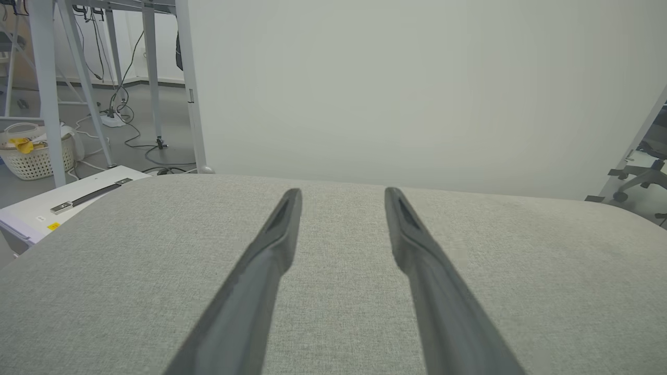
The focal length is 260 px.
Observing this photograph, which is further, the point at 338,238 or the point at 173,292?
the point at 338,238

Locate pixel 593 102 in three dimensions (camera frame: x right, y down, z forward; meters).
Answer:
(0.610, -0.181, 0.568)

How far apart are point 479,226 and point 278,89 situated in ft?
1.591

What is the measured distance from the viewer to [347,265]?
272mm

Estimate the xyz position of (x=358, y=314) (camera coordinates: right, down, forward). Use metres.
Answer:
(0.022, 0.120, 0.224)

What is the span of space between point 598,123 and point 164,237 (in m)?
0.912

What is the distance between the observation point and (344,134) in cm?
62.3

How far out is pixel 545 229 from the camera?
1.252ft

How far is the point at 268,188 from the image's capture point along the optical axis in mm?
403

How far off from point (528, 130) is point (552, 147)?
0.288ft

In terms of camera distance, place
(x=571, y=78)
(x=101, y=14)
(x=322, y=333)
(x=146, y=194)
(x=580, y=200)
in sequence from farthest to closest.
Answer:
1. (x=101, y=14)
2. (x=580, y=200)
3. (x=571, y=78)
4. (x=146, y=194)
5. (x=322, y=333)

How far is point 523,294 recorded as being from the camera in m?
0.262

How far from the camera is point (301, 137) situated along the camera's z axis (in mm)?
631

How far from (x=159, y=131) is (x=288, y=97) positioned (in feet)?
3.515

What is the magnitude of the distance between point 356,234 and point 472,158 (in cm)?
47.3

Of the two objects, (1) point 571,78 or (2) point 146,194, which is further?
(1) point 571,78

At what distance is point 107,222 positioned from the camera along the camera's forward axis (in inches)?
11.89

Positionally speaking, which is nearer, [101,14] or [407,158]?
[407,158]

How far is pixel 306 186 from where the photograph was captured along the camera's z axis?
16.78 inches

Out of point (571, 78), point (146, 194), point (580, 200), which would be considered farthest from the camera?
point (580, 200)

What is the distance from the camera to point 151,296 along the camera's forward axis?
21.7 cm

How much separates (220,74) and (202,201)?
35.4 centimetres

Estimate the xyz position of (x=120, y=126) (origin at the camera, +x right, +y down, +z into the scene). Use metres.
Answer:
(-1.236, -0.306, 1.435)
